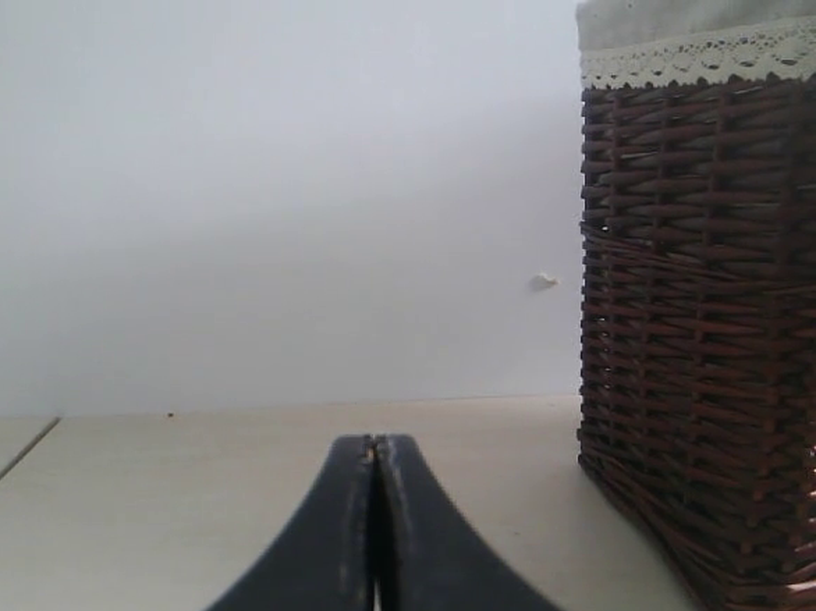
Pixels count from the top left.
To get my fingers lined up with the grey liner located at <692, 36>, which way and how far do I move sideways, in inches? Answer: 6.4 inches to the right.
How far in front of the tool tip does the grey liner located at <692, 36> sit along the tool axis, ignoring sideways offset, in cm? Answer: 27.4 centimeters.
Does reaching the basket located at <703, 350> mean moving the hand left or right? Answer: Right.
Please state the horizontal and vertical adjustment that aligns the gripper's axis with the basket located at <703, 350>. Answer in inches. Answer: 7.2 inches to the right, 3.3 inches down.
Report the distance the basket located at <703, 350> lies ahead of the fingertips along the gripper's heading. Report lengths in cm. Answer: 24.3 centimeters.
